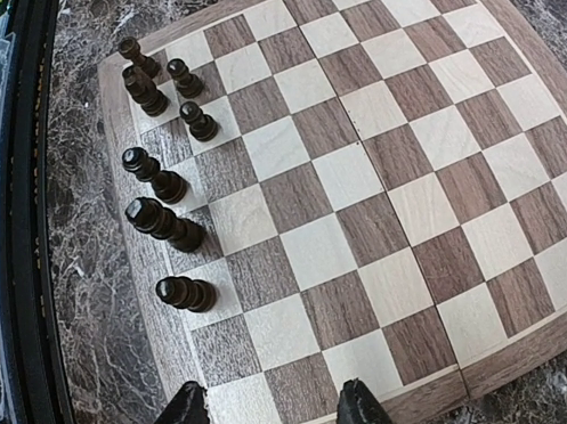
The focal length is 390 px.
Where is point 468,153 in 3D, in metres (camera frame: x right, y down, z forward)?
(0.097, -0.030, 0.189)

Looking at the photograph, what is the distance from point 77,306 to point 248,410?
0.136m

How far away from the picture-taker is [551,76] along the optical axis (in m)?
0.189

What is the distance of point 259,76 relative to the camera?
224 mm

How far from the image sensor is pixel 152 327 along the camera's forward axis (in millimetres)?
194

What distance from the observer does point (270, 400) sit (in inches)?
6.83

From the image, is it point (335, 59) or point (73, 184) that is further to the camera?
point (73, 184)

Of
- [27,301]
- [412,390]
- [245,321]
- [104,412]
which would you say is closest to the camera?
[412,390]

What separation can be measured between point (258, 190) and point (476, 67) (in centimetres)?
14.6

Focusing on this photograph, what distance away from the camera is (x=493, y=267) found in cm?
17.1

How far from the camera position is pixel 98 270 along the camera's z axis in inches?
9.22

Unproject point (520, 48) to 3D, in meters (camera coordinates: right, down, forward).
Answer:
(0.148, -0.100, 0.197)

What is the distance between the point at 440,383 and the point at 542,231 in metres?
0.091

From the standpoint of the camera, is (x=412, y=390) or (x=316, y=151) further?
(x=316, y=151)

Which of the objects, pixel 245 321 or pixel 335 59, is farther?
pixel 335 59

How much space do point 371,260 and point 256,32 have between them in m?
0.160

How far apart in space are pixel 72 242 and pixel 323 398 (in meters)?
0.192

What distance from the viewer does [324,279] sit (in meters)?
0.186

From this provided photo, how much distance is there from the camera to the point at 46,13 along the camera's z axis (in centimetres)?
33.0

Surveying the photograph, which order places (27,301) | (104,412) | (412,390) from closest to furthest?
(412,390), (104,412), (27,301)

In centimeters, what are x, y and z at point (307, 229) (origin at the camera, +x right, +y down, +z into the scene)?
(1.2, 0.9, 19.4)

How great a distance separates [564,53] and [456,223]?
181 mm

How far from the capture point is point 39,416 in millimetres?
210
